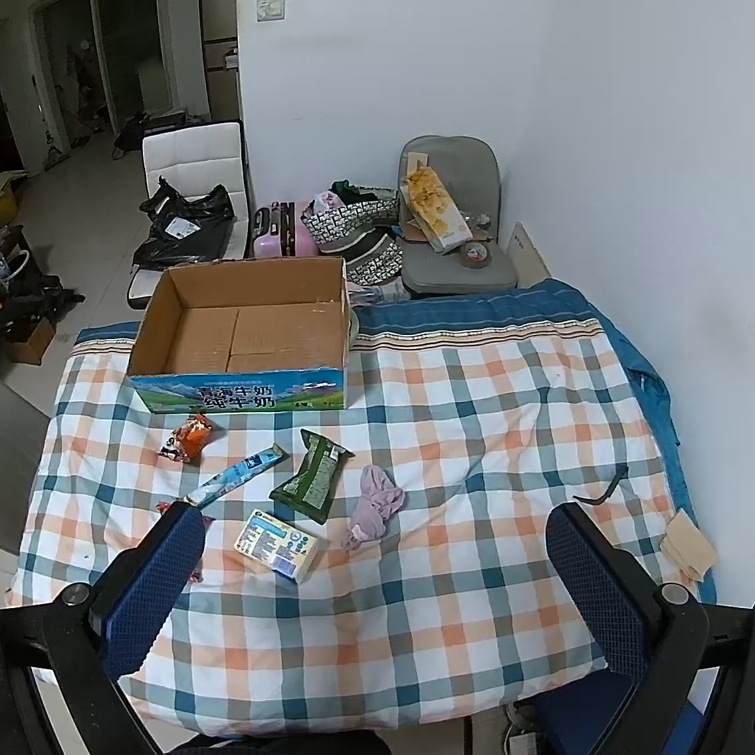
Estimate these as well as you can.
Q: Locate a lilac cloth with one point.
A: (373, 505)
